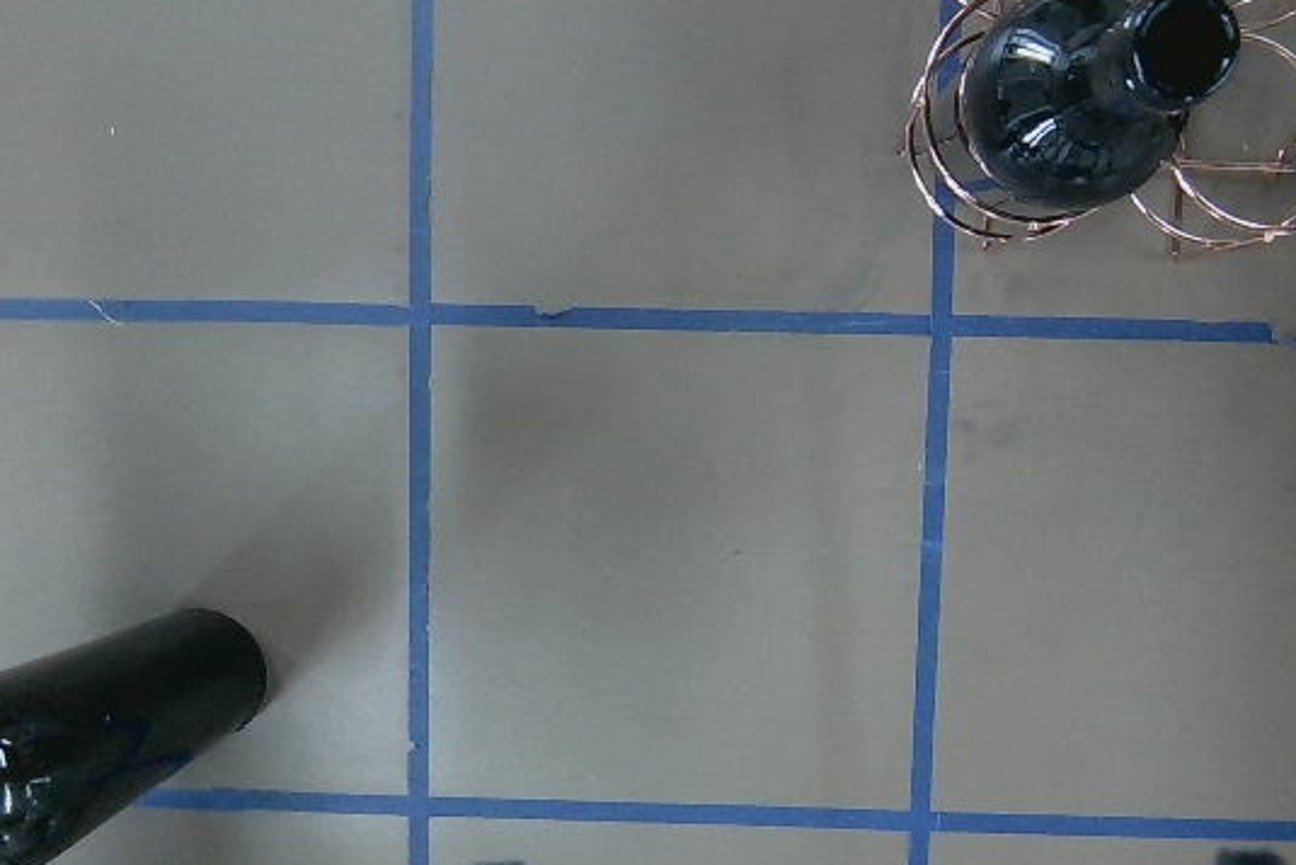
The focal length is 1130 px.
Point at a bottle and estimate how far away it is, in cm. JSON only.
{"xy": [105, 715], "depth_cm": 42.2}
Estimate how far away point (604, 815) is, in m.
0.549
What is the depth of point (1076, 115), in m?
0.338
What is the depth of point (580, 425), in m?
0.532
